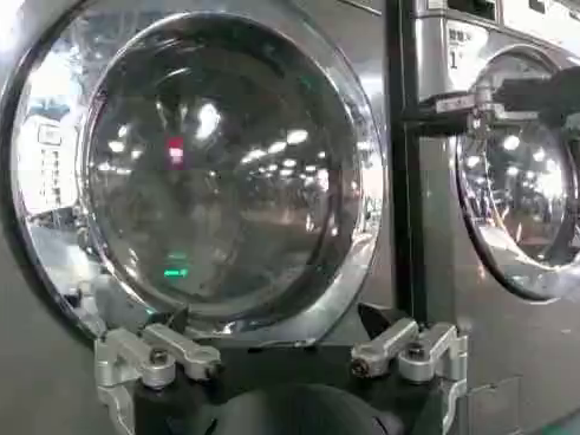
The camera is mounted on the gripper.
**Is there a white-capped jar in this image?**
no

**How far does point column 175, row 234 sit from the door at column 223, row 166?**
~12.4 centimetres

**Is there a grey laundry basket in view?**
no

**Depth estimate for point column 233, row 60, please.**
~57.5 centimetres

